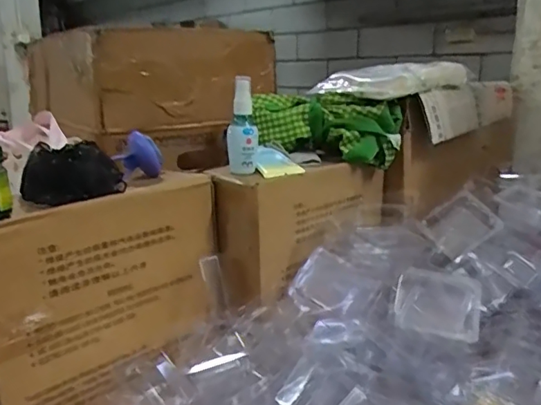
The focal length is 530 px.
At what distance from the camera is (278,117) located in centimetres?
77.5

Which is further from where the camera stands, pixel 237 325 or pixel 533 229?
pixel 533 229

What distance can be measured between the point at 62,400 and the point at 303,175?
382 millimetres

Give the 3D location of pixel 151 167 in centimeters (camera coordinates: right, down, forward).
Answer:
(-14.8, -4.4, 66.5)

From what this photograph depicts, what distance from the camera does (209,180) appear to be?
663mm

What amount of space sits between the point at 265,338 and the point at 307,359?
0.05m

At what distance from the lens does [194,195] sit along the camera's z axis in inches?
25.26

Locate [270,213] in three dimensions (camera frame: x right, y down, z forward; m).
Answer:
(0.000, 0.013, 0.657)

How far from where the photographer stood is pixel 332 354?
577 millimetres

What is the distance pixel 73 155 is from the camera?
57.6 centimetres

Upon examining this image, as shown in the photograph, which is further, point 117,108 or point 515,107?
point 515,107

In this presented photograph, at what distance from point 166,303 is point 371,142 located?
35.7cm

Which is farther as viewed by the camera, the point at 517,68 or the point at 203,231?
the point at 517,68

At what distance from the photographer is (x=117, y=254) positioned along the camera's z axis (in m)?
0.58

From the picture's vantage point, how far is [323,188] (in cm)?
72.5

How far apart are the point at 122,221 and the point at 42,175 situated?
0.308 ft

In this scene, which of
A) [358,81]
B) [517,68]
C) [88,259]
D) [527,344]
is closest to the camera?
[88,259]

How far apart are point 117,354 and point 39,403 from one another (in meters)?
0.09

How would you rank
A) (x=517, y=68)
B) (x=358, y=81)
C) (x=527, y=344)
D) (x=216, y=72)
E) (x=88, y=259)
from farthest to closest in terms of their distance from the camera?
(x=517, y=68), (x=216, y=72), (x=358, y=81), (x=527, y=344), (x=88, y=259)

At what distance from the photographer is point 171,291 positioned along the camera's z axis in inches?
25.39

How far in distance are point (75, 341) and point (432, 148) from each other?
0.59 metres

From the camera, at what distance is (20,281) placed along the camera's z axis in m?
0.50

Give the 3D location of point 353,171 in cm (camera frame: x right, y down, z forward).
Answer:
(11.9, -4.4, 76.6)
